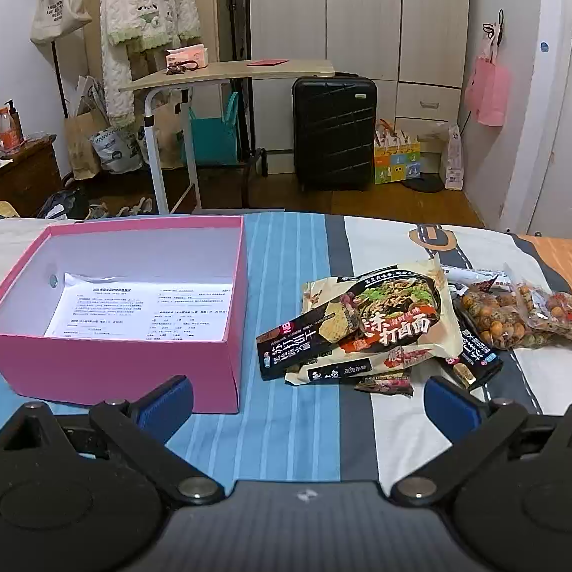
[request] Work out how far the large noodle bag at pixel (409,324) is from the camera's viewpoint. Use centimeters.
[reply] I'd estimate 33.0 centimeters.
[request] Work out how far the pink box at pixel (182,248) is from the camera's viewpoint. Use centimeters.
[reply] I'd estimate 42.9 centimeters.
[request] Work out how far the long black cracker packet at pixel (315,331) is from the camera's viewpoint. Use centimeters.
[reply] I'd estimate 35.1 centimeters.
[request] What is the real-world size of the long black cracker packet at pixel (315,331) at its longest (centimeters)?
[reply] Approximately 10.6 centimeters.
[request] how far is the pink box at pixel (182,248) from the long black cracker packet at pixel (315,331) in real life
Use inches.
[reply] Looks like 7.7 inches.
